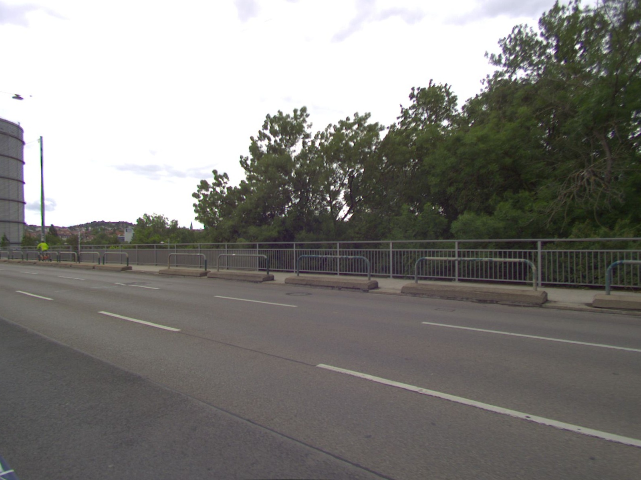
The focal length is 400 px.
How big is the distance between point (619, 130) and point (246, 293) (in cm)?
1375

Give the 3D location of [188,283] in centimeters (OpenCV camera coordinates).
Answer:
(-515, 163, 1514)

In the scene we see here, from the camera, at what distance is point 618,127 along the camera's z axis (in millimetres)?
14539

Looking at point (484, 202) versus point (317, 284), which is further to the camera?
point (484, 202)

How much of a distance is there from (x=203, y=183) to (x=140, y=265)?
7.32 m

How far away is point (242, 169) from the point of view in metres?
25.8

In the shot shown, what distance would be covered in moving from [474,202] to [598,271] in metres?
7.84

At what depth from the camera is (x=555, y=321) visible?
7.47 m

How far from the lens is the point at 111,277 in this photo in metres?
17.8

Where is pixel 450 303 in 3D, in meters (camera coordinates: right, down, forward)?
(3.00, 1.45, 9.59)

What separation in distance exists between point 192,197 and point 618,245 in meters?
19.3

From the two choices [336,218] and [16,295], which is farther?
[336,218]

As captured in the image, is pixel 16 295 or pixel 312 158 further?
pixel 312 158

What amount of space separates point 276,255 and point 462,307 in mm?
12511

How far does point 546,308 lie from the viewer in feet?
29.0

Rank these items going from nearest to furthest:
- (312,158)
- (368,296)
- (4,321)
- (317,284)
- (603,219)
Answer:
(4,321) < (368,296) < (317,284) < (603,219) < (312,158)

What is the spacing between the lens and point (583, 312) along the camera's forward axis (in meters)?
8.40

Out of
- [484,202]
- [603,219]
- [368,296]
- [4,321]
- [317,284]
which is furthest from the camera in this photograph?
[484,202]

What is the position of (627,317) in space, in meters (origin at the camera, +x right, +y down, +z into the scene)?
(5.69, 1.40, 7.90)

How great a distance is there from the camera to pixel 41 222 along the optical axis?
37.3m

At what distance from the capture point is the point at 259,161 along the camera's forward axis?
868 inches

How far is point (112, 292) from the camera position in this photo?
12323 mm

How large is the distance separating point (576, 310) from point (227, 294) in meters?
8.34
